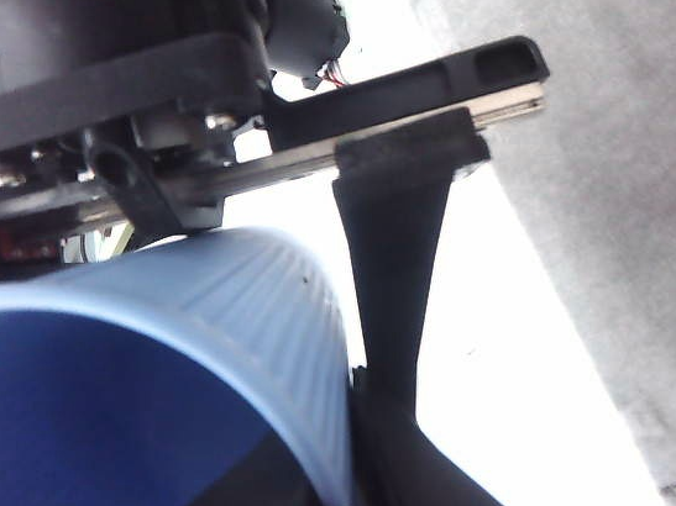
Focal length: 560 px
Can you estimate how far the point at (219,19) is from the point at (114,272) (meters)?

0.048 meters

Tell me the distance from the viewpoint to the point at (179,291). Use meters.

0.083 meters

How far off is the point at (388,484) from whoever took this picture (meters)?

0.079 meters

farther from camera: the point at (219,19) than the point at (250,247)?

No

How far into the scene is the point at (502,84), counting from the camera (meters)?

0.101 meters

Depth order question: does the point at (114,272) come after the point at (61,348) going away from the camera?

No

